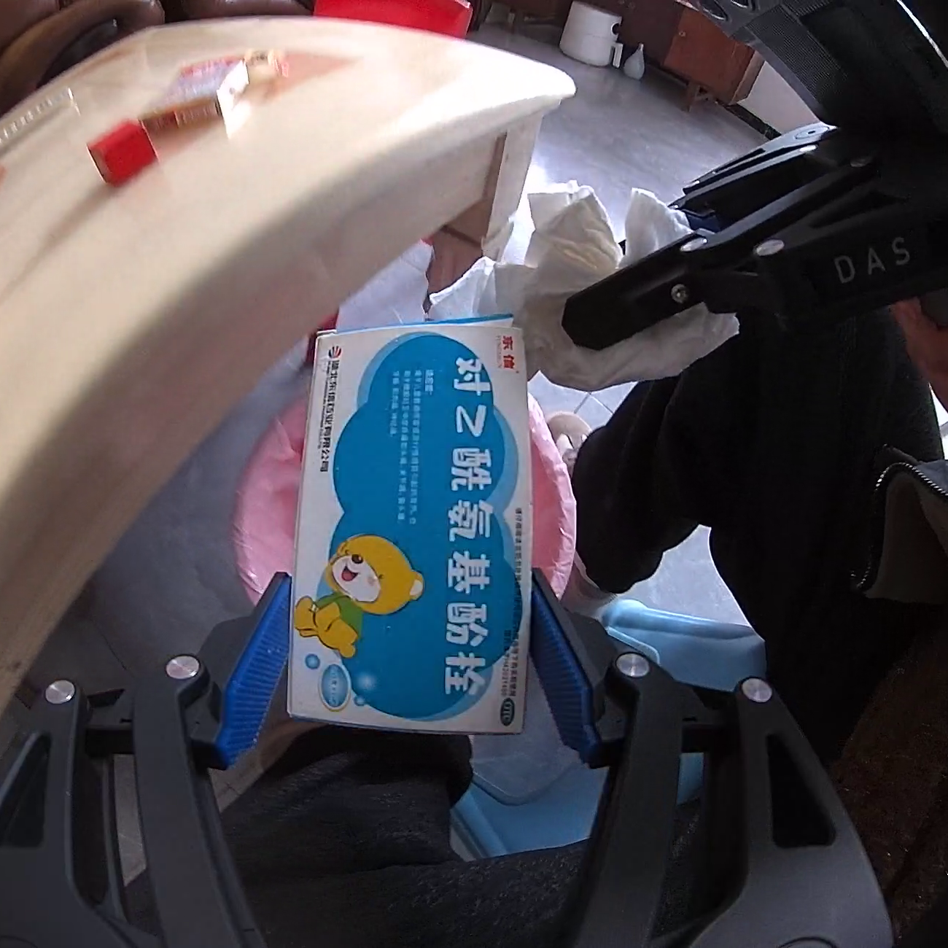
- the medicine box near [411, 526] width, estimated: 5.8 centimetres
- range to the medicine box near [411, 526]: 10.6 centimetres
